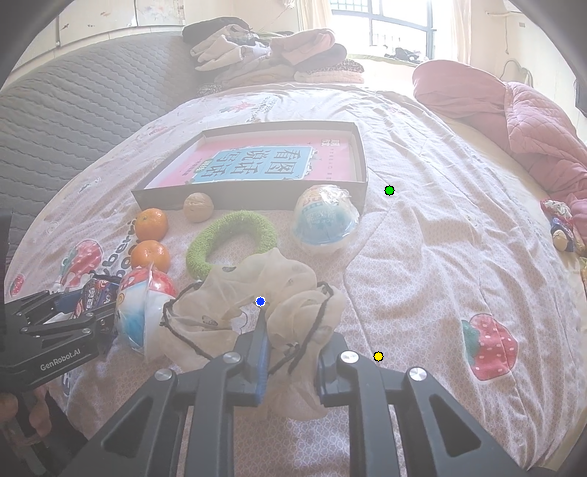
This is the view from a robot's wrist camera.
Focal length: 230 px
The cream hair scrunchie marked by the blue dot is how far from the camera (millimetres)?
Approximately 104 millimeters.
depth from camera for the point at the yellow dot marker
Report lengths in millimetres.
Approximately 124 millimeters.
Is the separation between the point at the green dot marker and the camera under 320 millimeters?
Yes.
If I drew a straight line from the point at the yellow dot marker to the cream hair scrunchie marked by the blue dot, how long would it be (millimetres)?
Approximately 83 millimeters.
